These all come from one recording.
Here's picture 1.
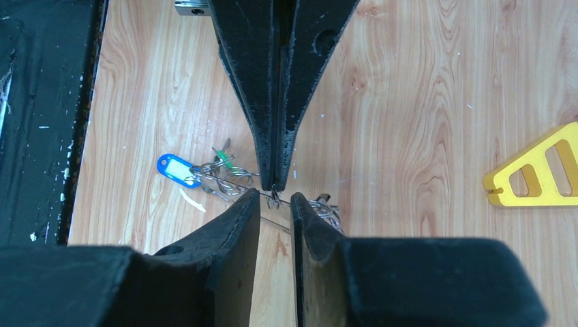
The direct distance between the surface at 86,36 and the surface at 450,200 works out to forty-two centimetres.
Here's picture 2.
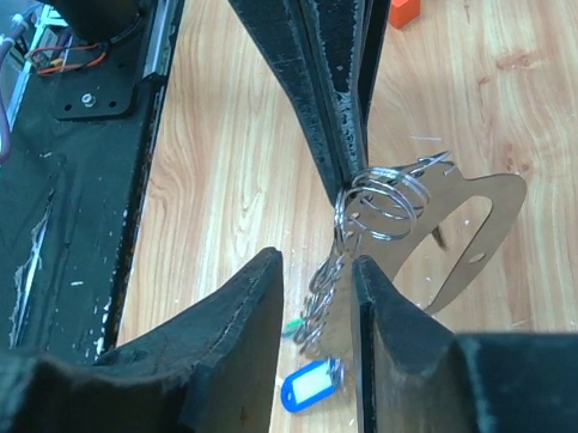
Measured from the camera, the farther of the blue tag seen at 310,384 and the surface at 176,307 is the surface at 176,307.
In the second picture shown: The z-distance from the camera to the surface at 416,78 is thirty-nine centimetres.
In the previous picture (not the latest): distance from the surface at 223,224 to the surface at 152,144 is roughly twenty-three centimetres
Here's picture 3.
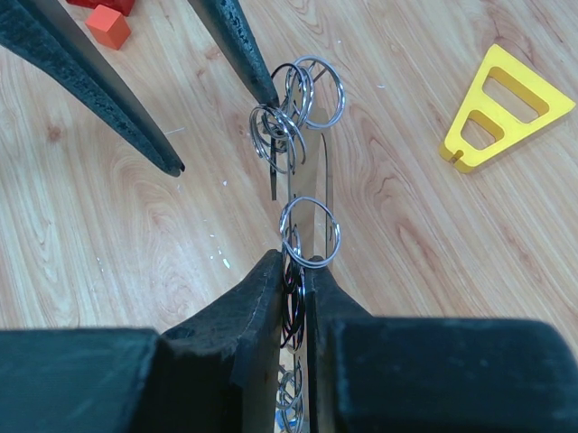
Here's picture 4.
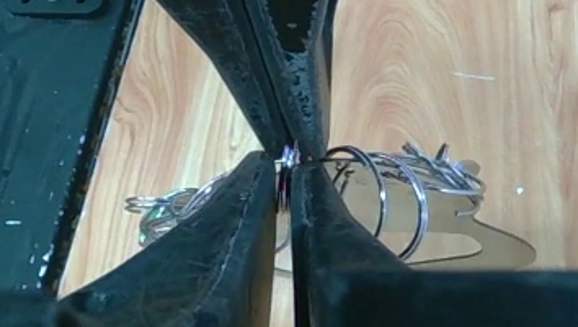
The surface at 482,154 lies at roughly thirty-seven centimetres from the camera.
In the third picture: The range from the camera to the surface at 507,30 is thirty-nine centimetres.
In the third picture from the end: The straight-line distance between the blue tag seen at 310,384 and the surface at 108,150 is twenty-five centimetres.
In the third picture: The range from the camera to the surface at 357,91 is thirty-seven centimetres.
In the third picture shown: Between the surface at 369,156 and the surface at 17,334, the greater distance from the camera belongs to the surface at 369,156.
